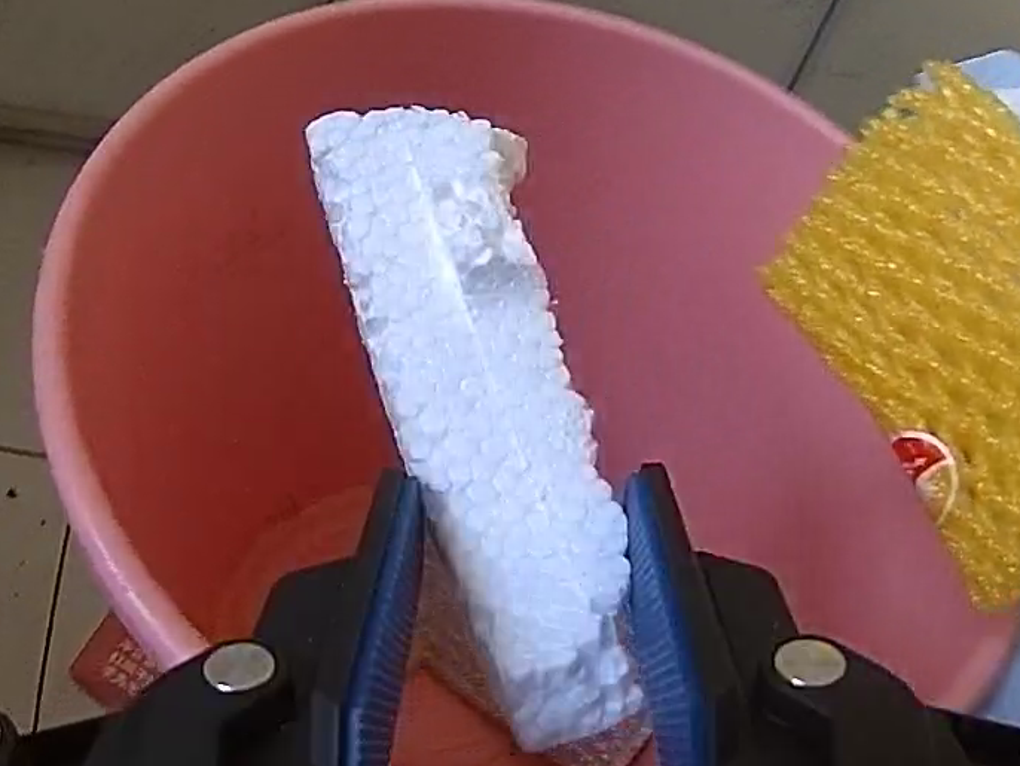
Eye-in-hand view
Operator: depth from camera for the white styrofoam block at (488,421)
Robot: 0.125 metres
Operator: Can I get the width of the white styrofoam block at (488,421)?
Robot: 0.026 metres
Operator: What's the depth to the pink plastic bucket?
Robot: 0.247 metres
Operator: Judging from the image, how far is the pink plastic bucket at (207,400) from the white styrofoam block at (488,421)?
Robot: 0.150 metres
